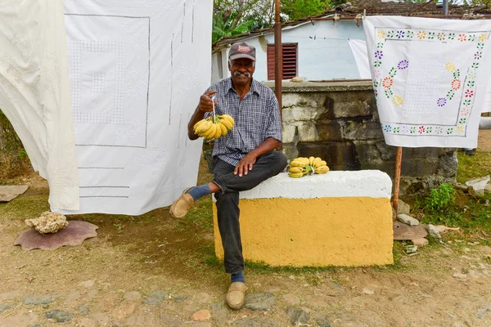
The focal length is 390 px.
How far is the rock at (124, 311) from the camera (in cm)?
263.9
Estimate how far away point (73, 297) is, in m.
2.818
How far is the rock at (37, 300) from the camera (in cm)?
279.5
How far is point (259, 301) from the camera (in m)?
2.715
